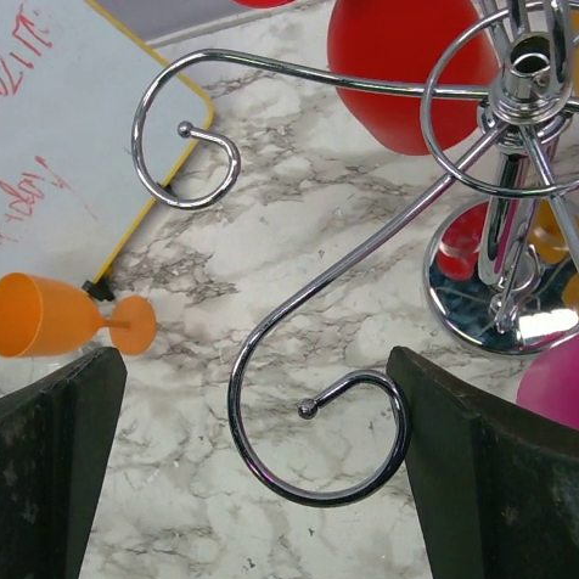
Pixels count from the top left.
Query: On the screen, which way vertically is the rack at pixel (528, 104) from the orange goblet at pixel (46, 307)? Up or down?
A. up
B. down
Result: A
Query: From the rack at pixel (528, 104), is the gripper toward the left or right edge of the image?
A. left
B. right
Result: A
Query: To get to the rack at pixel (528, 104), which way along the depth axis does the orange goblet at pixel (46, 307) move, closer to the camera or farther from it?
A. closer
B. farther
Result: A
Query: Which side should the gripper move toward to decrease its distance from the orange goblet at pixel (46, 307)?
A. left
B. right
Result: A
